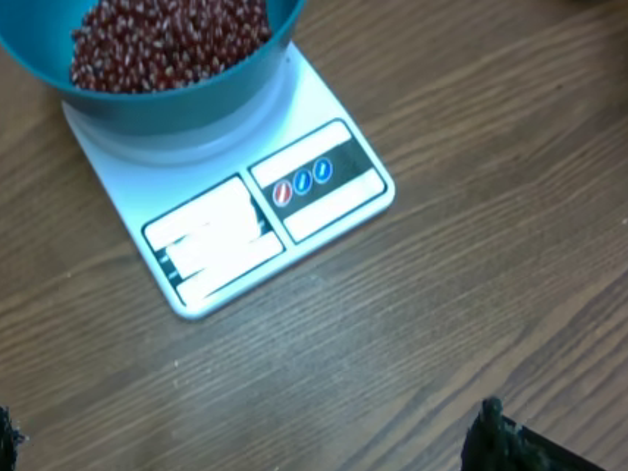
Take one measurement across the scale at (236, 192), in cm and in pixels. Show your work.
Actual size ≈ 15.2 cm
Edge pixels: (121, 216), (334, 95)
Apparent size = √((334 - 121)² + (216 - 95)²) = 245 px
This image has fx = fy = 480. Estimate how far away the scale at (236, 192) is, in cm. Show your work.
Depth = focal length × actual size / apparent size = 480 × 15.2 / 245 = 29.8 cm
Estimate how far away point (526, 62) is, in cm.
32.6
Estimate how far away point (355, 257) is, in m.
0.292
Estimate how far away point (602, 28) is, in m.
0.331
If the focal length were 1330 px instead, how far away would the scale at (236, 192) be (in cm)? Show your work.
Depth = focal length × actual size / apparent size = 1330 × 15.2 / 245 = 82.5 cm
